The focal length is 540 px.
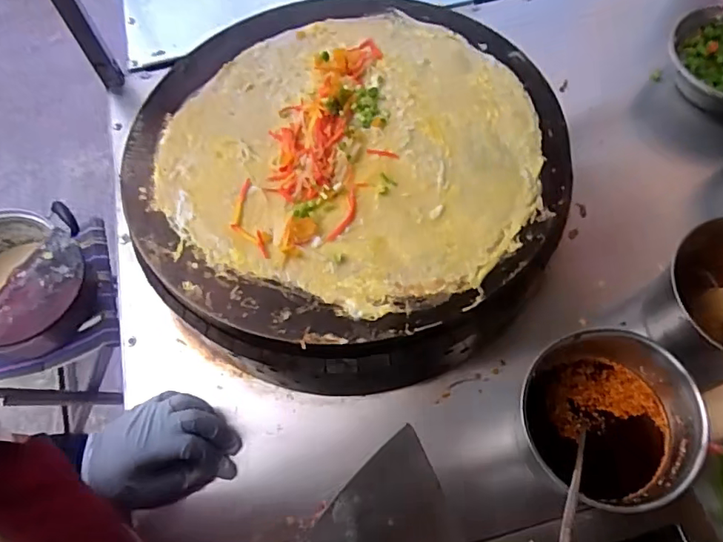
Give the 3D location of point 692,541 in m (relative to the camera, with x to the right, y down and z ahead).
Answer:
(0.279, 0.228, 0.422)

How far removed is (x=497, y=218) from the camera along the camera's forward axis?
48.7 centimetres

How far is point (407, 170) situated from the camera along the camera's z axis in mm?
533

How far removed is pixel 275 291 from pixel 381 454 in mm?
185

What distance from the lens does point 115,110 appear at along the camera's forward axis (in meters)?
0.801

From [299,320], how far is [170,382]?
19.3 cm

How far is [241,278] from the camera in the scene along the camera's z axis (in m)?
0.492

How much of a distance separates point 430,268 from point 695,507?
0.983 ft

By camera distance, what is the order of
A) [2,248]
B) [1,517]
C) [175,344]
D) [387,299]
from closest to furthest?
[1,517] → [387,299] → [175,344] → [2,248]

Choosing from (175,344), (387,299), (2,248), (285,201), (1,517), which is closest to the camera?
(1,517)

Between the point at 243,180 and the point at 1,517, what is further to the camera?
the point at 243,180

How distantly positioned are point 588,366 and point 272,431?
312 mm

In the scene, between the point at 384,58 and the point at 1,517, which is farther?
the point at 384,58

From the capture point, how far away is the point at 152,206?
0.543m

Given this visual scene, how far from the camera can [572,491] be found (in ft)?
1.293

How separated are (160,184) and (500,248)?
337 millimetres

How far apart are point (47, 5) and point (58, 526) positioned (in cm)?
235.8

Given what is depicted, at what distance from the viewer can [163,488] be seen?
48.6 cm

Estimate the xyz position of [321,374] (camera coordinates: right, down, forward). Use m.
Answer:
(-0.035, 0.092, 0.477)

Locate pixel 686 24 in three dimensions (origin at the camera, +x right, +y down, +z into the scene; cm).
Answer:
(41.8, -31.6, 68.4)

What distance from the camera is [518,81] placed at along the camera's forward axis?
58.0 centimetres

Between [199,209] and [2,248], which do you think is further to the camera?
[2,248]

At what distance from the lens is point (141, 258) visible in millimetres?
532
